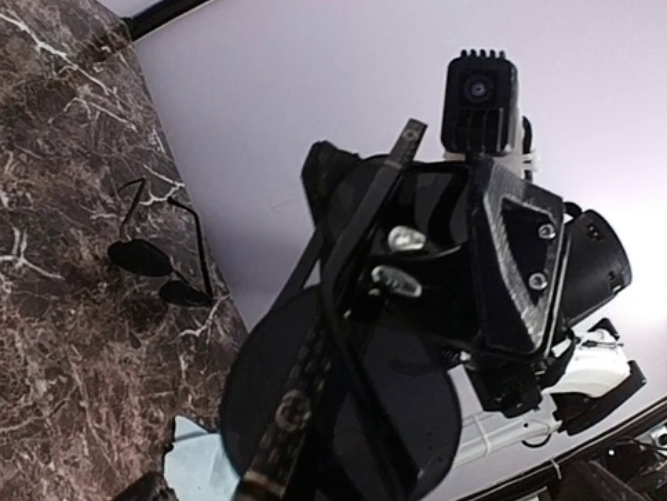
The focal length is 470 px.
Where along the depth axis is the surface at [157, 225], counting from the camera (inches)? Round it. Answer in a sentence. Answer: The surface at [157, 225] appears at a camera distance of 21 inches.
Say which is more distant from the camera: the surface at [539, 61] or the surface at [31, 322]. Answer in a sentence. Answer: Between the surface at [31, 322] and the surface at [539, 61], the one that lies farther from the camera is the surface at [539, 61].
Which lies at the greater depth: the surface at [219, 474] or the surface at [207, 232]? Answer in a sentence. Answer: Depth comparison of the surface at [219, 474] and the surface at [207, 232]: the farther is the surface at [207, 232].
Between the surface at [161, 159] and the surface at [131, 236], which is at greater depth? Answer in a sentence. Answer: Comparing how far the surface at [161, 159] and the surface at [131, 236] are from the camera, the farther is the surface at [161, 159].
